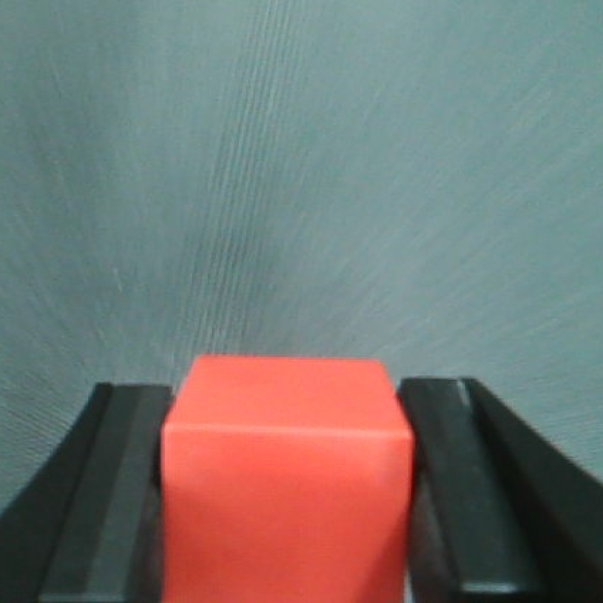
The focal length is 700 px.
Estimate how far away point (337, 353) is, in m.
0.224
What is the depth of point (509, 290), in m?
0.239
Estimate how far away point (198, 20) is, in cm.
23.5
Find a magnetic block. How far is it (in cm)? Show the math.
Pixel: (287, 452)
Edges: (162, 479), (411, 479)
Span in pixels = 411 - 162 = 249 px
Physical span: about 3.3 cm
Distance from the camera = focal length * physical span / span in pixels = 700 * 3.3 / 249 = 9.3 cm
